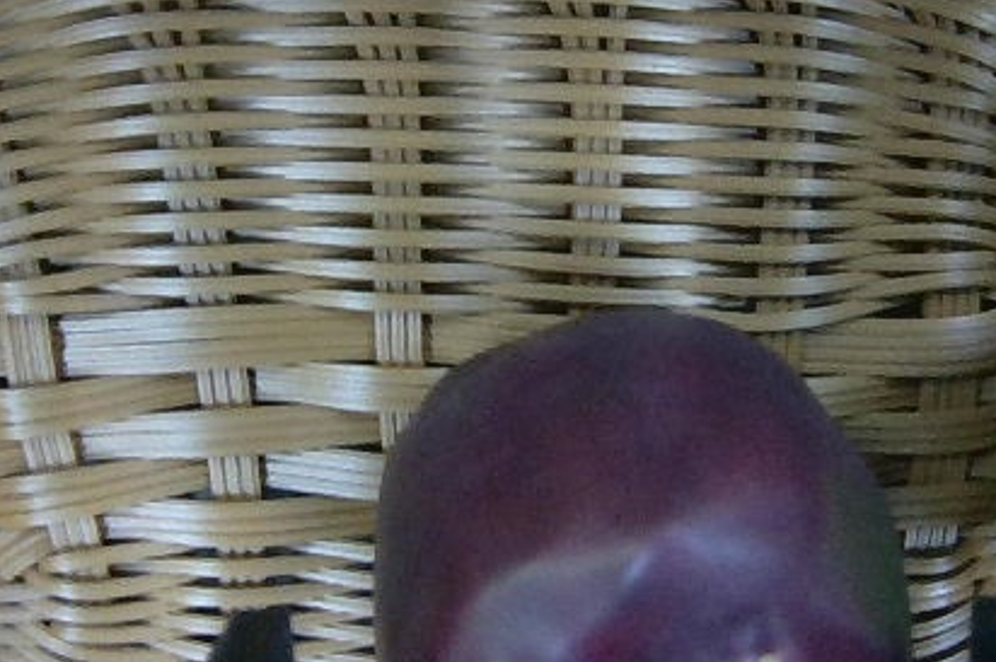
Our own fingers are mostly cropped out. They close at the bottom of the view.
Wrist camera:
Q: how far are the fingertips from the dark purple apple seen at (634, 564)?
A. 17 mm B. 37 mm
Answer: B
